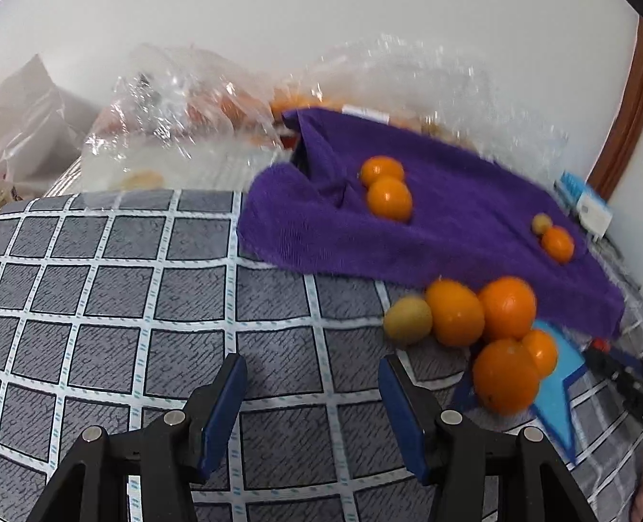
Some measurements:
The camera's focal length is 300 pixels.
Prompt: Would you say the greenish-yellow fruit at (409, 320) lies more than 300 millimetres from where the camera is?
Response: No.

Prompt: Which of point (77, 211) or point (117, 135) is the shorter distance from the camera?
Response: Point (77, 211).

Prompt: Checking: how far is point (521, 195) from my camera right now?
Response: 306 millimetres.

